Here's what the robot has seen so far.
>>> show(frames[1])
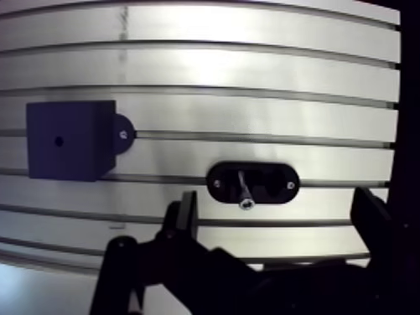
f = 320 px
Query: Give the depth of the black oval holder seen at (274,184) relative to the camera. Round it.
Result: Approximately 0.33 m.
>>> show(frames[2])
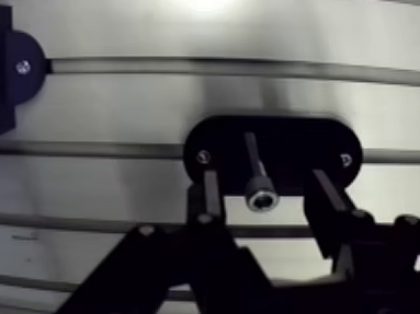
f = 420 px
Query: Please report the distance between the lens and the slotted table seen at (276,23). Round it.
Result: The depth is 0.22 m.
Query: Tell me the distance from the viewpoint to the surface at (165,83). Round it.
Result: 0.23 m.
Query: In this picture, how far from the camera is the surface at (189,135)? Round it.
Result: Maybe 0.23 m.
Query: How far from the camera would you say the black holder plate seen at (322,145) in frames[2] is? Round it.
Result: Estimated at 0.23 m.
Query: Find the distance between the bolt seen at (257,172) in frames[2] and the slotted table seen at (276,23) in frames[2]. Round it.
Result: That's roughly 0.09 m.
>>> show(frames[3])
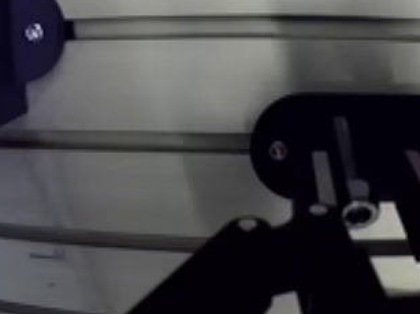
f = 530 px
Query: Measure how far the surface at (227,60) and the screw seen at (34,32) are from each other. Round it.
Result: Just about 0.08 m.
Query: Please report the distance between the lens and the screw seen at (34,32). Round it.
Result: That's 0.21 m.
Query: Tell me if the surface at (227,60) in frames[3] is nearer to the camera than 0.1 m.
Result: no
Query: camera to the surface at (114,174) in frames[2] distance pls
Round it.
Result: Approximately 0.25 m.
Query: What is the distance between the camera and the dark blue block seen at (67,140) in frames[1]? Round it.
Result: Somewhere near 0.28 m.
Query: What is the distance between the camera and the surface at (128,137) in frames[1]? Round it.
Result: Depth: 0.34 m.
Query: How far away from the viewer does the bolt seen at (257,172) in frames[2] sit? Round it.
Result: 0.20 m from the camera.
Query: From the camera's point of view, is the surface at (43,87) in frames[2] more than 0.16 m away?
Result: yes
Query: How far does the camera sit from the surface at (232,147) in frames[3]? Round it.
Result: Maybe 0.23 m.
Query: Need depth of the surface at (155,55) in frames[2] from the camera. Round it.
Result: Around 0.23 m.
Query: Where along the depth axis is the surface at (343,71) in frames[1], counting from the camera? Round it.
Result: Looks like 0.34 m.
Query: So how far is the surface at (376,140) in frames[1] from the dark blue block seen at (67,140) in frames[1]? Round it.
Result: Approximately 0.34 m.
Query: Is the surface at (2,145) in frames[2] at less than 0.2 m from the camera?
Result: no
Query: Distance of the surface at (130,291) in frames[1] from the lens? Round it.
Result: Maybe 0.09 m.
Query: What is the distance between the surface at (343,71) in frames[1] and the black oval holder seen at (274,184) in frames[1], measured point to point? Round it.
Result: 0.15 m or so.
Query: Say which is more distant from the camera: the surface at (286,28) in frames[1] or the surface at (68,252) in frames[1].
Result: The surface at (68,252) in frames[1] is more distant.
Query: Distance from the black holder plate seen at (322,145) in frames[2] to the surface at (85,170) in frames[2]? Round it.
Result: I get 0.14 m.
